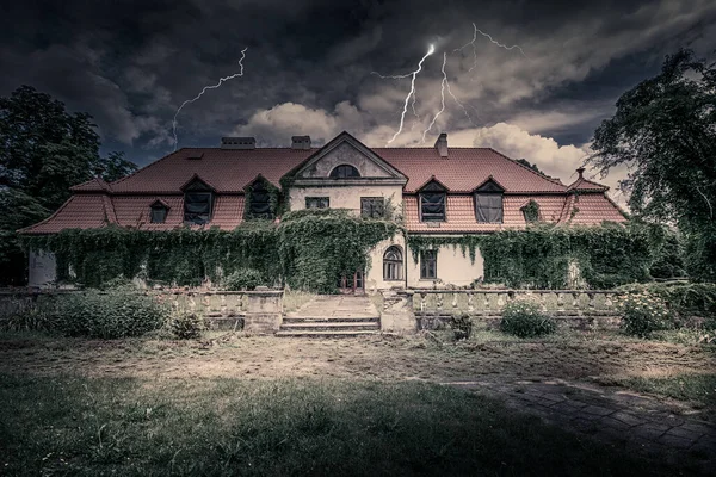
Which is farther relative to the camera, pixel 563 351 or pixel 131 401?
pixel 563 351

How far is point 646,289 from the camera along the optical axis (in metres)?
11.4

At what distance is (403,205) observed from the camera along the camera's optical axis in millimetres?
21172

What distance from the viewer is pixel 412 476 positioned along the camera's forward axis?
3.28m

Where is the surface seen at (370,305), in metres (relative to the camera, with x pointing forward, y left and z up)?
(14.34, -0.52, -2.80)

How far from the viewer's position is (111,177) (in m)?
27.3

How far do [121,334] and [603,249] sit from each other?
22.6 meters

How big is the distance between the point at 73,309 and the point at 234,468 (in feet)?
31.6

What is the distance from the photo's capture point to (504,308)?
36.1ft

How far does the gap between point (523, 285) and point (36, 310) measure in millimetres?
21294

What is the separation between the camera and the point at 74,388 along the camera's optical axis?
563cm

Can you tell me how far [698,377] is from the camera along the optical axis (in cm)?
622

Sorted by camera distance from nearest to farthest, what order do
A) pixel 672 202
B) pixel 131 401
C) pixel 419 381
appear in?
pixel 131 401 < pixel 419 381 < pixel 672 202

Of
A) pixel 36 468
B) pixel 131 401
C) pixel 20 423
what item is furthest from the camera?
pixel 131 401

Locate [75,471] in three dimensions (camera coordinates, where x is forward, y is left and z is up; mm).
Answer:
(3375, 2761, -2282)

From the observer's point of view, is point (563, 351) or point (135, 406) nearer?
point (135, 406)

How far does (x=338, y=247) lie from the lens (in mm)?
19234

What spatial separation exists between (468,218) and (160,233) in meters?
18.2

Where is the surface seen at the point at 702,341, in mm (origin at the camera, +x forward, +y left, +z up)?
(8820, -8803, -2639)

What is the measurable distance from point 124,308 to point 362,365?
7.40 meters

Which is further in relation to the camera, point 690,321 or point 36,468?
point 690,321

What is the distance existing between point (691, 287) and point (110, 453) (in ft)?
47.4

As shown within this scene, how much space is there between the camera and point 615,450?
367cm
